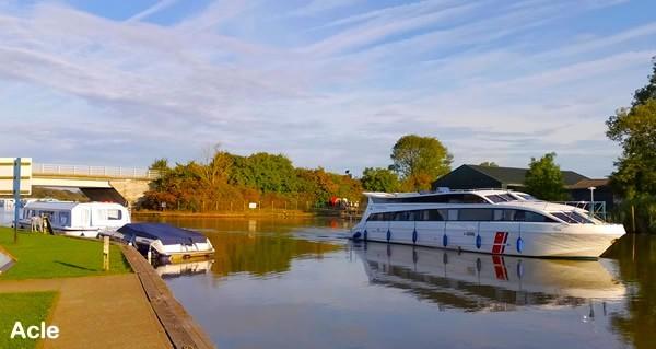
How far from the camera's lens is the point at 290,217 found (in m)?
73.8

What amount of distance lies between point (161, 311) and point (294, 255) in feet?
55.8

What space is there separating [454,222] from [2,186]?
65.1 ft

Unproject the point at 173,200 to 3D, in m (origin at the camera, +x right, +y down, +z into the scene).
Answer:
(-19.60, 3.32, 79.06)

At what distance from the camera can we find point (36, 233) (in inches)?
1251

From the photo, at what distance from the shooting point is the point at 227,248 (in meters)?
30.6

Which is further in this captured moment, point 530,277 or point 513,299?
point 530,277

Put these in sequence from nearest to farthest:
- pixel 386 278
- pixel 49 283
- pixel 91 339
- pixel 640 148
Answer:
pixel 91 339, pixel 49 283, pixel 386 278, pixel 640 148

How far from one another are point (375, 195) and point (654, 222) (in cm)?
1954

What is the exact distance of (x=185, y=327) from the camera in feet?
31.8

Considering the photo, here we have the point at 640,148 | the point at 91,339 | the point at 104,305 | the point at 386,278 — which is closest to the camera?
the point at 91,339

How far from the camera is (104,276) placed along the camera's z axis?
1559 cm

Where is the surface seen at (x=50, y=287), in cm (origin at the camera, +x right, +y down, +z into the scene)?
(-598, 243, 1346)

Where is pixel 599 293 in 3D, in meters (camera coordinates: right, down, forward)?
(7.52, 3.30, 17.28)

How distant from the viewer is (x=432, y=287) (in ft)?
60.7

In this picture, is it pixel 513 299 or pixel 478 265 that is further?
pixel 478 265

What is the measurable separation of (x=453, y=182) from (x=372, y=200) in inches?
1306

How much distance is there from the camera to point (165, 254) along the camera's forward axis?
78.5ft

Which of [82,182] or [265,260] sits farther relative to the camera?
[82,182]

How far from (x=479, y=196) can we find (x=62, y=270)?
790 inches

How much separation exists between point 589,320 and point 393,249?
18.2 m

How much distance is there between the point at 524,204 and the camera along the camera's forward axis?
1096 inches

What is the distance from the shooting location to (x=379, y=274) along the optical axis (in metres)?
21.8
